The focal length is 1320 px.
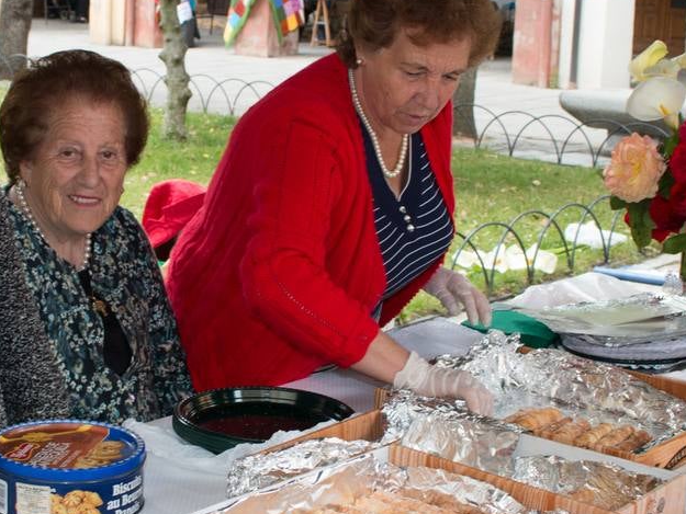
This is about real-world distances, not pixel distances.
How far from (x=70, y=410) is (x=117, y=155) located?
48 centimetres

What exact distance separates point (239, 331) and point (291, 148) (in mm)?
427

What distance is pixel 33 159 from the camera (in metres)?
2.40

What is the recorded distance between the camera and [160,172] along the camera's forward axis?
8767mm

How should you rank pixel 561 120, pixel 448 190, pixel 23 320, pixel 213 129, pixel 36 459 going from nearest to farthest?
pixel 36 459, pixel 23 320, pixel 448 190, pixel 213 129, pixel 561 120

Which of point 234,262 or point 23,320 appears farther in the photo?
point 234,262

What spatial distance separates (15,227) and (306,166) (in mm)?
560

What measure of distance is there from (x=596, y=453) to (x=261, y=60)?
16.2 metres

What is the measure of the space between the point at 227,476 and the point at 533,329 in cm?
109

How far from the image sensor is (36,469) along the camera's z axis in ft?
5.51

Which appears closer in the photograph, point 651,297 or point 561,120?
point 651,297

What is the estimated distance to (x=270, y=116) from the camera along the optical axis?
2.61m

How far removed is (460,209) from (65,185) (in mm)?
6186

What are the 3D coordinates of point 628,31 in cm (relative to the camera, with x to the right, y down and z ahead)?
(337, -268, 1593)

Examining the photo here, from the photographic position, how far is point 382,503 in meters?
1.67

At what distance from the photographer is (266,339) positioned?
2.72 meters

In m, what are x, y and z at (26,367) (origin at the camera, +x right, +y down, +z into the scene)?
(-0.50, 0.17, 2.05)

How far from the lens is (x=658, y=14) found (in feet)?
64.1

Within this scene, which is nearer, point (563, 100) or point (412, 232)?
point (412, 232)

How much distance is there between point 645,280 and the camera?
12.3ft

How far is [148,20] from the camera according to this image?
1937 cm

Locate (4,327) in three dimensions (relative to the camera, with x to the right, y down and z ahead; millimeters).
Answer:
(-524, 109, 2018)

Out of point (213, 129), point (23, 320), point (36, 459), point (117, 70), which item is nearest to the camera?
point (36, 459)
